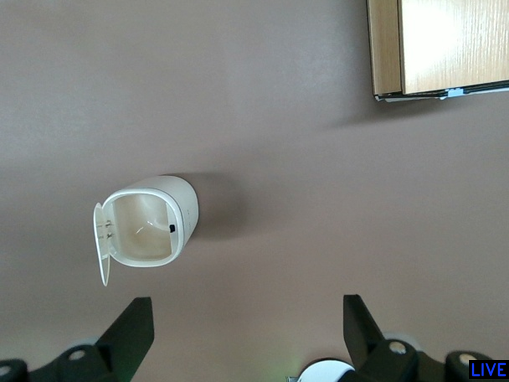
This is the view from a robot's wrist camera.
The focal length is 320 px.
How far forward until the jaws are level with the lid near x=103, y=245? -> 320 mm
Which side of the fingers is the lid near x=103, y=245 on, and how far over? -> 246 mm to the left
